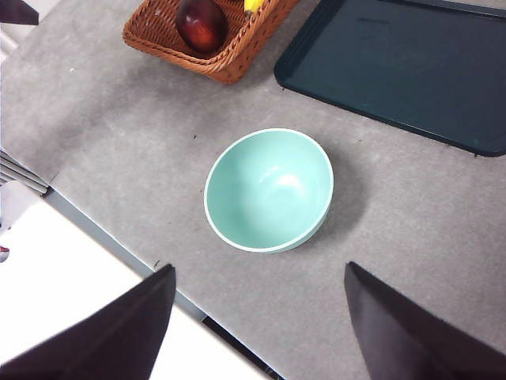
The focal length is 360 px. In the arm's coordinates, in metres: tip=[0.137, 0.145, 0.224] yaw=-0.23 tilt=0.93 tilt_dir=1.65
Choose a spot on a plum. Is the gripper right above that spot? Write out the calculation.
Plum: at (202, 24)
Going straight down, the gripper lands at: (351, 339)
Error right in the picture ≈ -0.130 m
Error up in the picture ≈ 0.352 m
Picture right, in the arm's axes = (cos(yaw), sin(yaw)) = (cos(-0.23), sin(-0.23)) = (0.974, -0.228)
Picture up, in the arm's axes = (-sin(yaw), cos(yaw)) = (0.228, 0.974)
Move = error right × picture right + error up × picture up = -0.130 × (0.974, -0.228) + 0.352 × (0.228, 0.974) = (-0.046, 0.372) m
Target = tip + move = (0.137, 0.145) + (-0.046, 0.372) = (0.091, 0.517) m
Length of the move = √((-0.046)² + 0.372²) = 0.375 m
Lined up (within 0.02 m)? 0.375 ≥ 0.02, so no
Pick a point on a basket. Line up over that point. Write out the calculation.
Basket: at (228, 64)
Going straight down, the gripper lands at: (351, 339)
Error right in the picture ≈ -0.091 m
Error up in the picture ≈ 0.276 m
Picture right, in the arm's axes = (cos(yaw), sin(yaw)) = (cos(-0.23), sin(-0.23)) = (0.974, -0.228)
Picture up, in the arm's axes = (-sin(yaw), cos(yaw)) = (0.228, 0.974)
Move = error right × picture right + error up × picture up = -0.091 × (0.974, -0.228) + 0.276 × (0.228, 0.974) = (-0.026, 0.290) m
Target = tip + move = (0.137, 0.145) + (-0.026, 0.290) = (0.111, 0.435) m
Length of the move = √((-0.026)² + 0.290²) = 0.291 m
Lined up before the move (within 0.02 m)? 0.291 ≥ 0.02, so no
